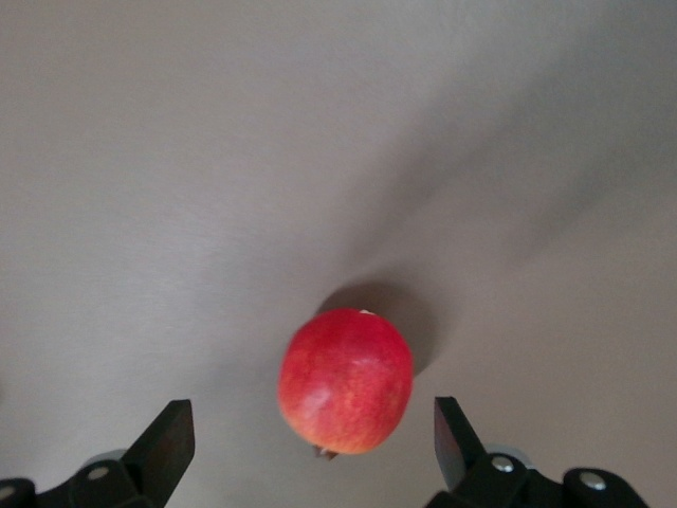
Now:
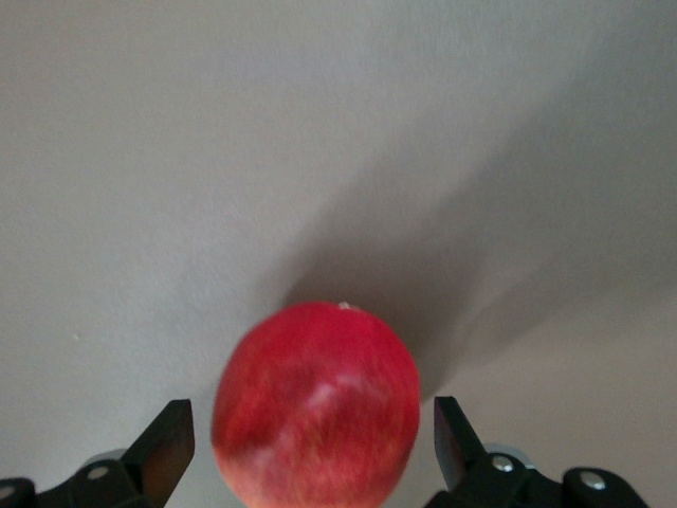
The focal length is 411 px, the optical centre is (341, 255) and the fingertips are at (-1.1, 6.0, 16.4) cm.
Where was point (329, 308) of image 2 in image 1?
[355, 314]
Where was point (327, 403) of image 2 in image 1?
[355, 375]
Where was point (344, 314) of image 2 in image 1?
[365, 318]
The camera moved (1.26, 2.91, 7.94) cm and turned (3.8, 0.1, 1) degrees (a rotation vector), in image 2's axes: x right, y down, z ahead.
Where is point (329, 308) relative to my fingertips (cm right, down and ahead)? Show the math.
In image 1: (355, 314)
Lens distortion: small
Without the rotation = (355, 314) rotated by (-3.8, -0.1, -1) degrees = (356, 342)
Parallax in y = 342 - 308 = 34 px
Pixels from centre = 342 - 255 = 87 px
Depth = (focal length * move down - pixels from centre * move ahead) / parallax = (411 * 2.91 - 87 * 7.94) / 34 = (1196.01 - 690.78) / 34 = 505.23 / 34 = 14.9 cm
Right of the camera = (x - centre x) * depth / focal length = (329 - 341) * 14.9 / 411 = -0.4 cm
Down from the camera = (y - centre y) * depth / focal length = (308 - 255) * 14.9 / 411 = 1.9 cm
Offset = (right, down, depth) - fingertips = (-0.4, 1.9, 14.9) - (-1.1, 6.0, 16.4) = (0.7, -4.1, -1.5) cm
Would the fingertips close on that exact spot? no
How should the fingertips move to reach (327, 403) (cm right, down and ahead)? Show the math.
In image 1: (355, 375)
Lens distortion: small
Without the rotation = (355, 375) rotated by (-3.8, -0.1, -1) degrees = (357, 405)
Parallax in x = 357 - 327 = 30 px
Pixels from centre = 357 - 341 = 16 px
Depth = (focal length * move right - pixels from centre * move ahead) / parallax = (411 * 1.26 - 16 * 7.94) / 30 = (517.86 - 127.04) / 30 = 390.82 / 30 = 13.0 cm
Right of the camera = (x - centre x) * depth / focal length = (327 - 341) * 13.0 / 411 = -0.4 cm
Down from the camera = (y - centre y) * depth / focal length = (403 - 255) * 13.0 / 411 = 4.7 cm
Offset = (right, down, depth) - fingertips = (-0.4, 4.7, 13.0) - (-1.1, 6.0, 16.4) = (0.7, -1.3, -3.4) cm
Would the fingertips close on that exact spot? maybe
